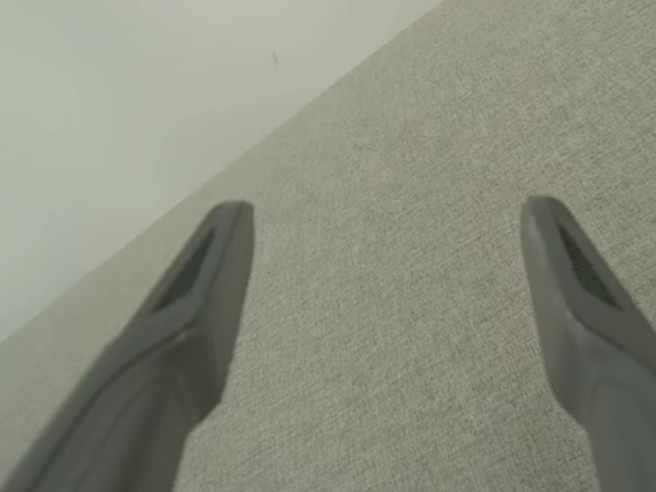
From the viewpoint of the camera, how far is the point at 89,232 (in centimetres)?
75.1

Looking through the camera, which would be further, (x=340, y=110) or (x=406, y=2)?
(x=406, y=2)

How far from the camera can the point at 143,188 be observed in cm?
71.8

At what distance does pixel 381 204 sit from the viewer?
0.301 m

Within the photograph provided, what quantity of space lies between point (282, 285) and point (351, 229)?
41 mm

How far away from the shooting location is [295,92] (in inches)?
25.73

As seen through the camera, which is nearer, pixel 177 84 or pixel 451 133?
pixel 451 133

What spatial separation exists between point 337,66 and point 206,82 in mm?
126

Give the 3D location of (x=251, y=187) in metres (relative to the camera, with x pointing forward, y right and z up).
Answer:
(0.419, -0.046, 0.037)

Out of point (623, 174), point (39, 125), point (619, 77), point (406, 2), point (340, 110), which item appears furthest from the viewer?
point (39, 125)

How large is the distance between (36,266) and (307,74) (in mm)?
375

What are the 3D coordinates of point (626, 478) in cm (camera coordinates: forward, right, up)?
(6.8, 3.1, -2.4)

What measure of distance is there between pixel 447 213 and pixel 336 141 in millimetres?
129

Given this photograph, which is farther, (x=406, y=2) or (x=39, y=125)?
(x=39, y=125)

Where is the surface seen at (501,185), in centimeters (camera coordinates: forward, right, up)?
(25.2, 6.7, 2.3)

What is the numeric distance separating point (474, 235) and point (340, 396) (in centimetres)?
7.6

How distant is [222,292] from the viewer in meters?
0.096

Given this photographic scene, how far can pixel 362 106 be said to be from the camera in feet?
1.283

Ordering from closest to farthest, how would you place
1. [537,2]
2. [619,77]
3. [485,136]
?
[619,77] → [485,136] → [537,2]

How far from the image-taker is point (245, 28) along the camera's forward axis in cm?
61.7

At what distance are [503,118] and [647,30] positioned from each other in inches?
2.65

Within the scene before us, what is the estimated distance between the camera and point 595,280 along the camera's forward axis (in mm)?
89

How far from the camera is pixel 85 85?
2.140 feet
